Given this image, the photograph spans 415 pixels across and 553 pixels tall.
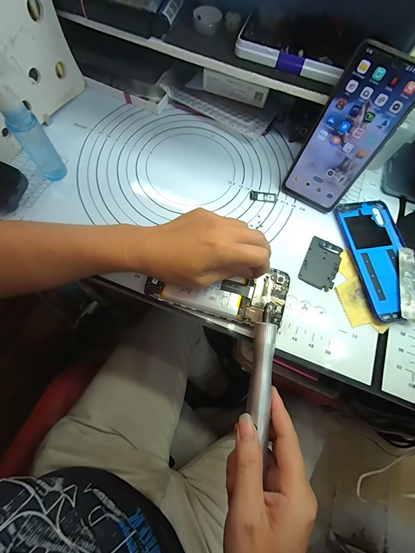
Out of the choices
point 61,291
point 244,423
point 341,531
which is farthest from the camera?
point 341,531

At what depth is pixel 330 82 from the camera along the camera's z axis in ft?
0.89

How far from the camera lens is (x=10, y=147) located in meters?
0.32

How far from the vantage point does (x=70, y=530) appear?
240 mm

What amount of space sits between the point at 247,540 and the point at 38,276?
0.28 meters

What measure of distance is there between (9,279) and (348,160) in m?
0.39

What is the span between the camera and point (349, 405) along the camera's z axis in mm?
644

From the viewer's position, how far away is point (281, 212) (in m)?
0.34

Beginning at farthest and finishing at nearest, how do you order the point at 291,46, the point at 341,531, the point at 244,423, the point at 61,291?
the point at 341,531 → the point at 61,291 → the point at 291,46 → the point at 244,423

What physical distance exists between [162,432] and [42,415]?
279mm

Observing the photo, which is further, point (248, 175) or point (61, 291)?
point (61, 291)

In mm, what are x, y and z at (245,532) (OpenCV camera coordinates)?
(28, 186, 183)

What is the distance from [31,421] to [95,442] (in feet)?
0.70

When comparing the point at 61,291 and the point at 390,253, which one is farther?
the point at 61,291

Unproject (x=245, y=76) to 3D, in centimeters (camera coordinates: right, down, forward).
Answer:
(4.6, -24.2, 29.4)

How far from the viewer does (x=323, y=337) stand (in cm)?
29.2

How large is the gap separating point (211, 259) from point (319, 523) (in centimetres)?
113.5

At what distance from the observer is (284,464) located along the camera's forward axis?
0.21 metres

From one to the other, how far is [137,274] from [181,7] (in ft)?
1.08

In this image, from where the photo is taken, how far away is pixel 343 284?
1.014 feet

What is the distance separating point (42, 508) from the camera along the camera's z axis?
23.3cm

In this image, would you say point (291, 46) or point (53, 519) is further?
point (291, 46)

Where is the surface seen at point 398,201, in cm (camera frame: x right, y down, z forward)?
(27.6, -10.8, 35.2)
